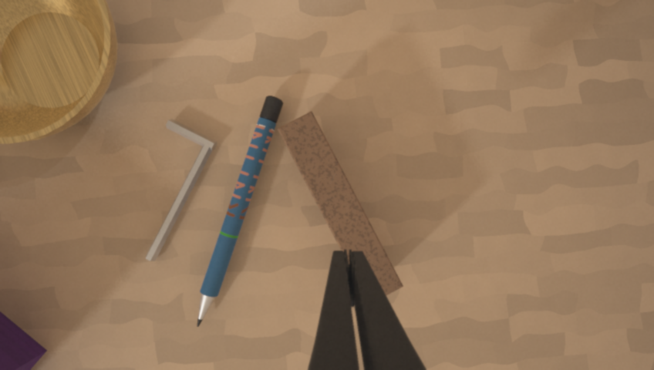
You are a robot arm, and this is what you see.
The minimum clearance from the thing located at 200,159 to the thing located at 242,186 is 2.0 cm.
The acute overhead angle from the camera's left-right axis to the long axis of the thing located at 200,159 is 63°.
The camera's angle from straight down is 2°.
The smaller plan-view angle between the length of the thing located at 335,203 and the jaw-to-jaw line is 62°.
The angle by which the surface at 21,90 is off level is 0°.
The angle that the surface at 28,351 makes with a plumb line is 0°.
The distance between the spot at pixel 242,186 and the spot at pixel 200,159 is 3.0 cm.
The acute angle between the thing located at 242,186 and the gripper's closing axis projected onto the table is 72°.
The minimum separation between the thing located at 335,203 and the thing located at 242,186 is 0.6 cm.
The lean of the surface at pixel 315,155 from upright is 90°.
